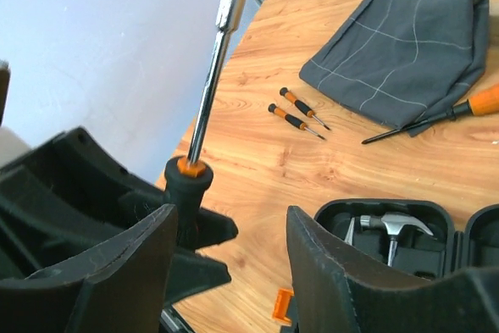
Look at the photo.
<question>To have a horizontal scan of the image reach the hammer near (393, 222) before the socket-tipped screwdriver near (307, 110), should it begin at the left or right edge?</question>
<answer>right</answer>
<question>Reading this image like a line of English text, which would you reach first, the socket-tipped screwdriver near (307, 110) or the hammer near (393, 222)?</question>
<answer>the socket-tipped screwdriver</answer>
<question>Towing the hammer near (393, 222) and the socket-tipped screwdriver near (307, 110) away from the lens together, is the socket-tipped screwdriver near (307, 110) the trailing one?</question>
<answer>no</answer>
<question>If the socket-tipped screwdriver near (307, 110) and the hammer near (393, 222) were slid sideways until both sat on one line of sight from the camera, which would be hidden behind the other, the socket-tipped screwdriver near (307, 110) or the hammer near (393, 222)?</question>
<answer>the socket-tipped screwdriver</answer>
